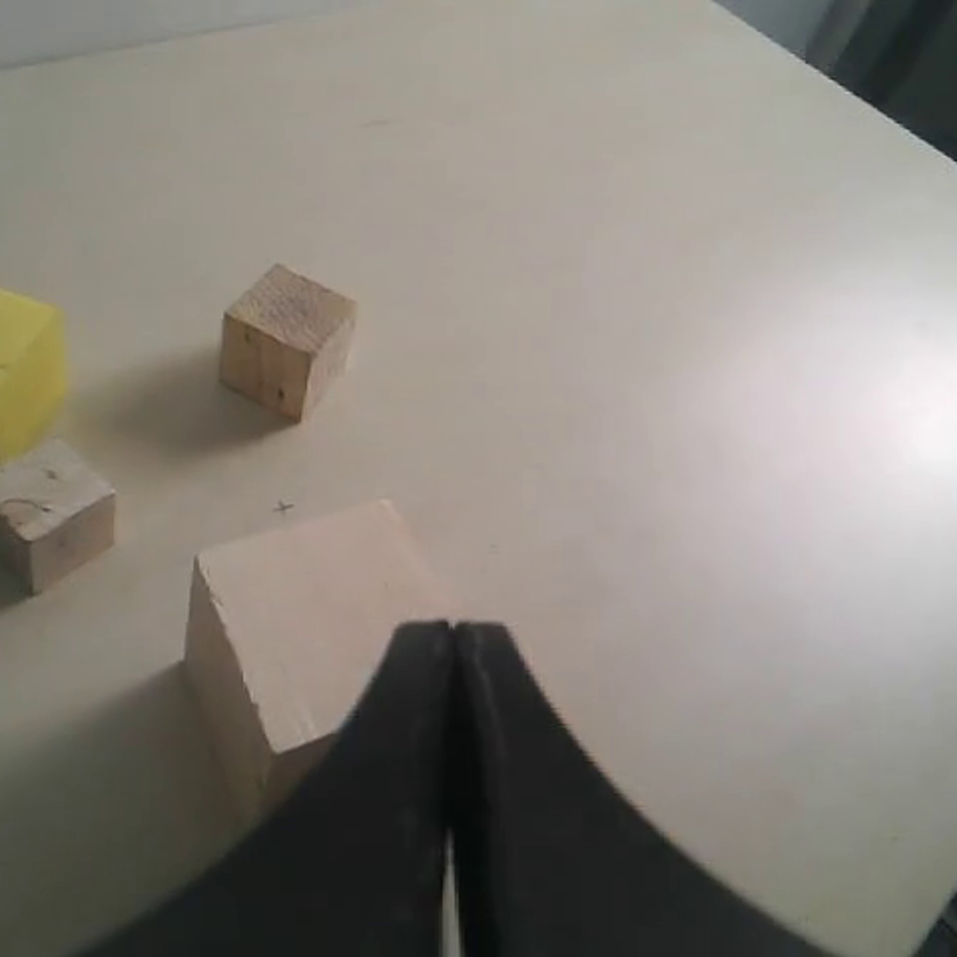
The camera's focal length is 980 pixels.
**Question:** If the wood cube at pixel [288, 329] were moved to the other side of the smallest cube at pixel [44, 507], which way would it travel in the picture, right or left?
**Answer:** left

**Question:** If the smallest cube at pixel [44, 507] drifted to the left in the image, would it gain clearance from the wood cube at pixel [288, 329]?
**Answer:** yes

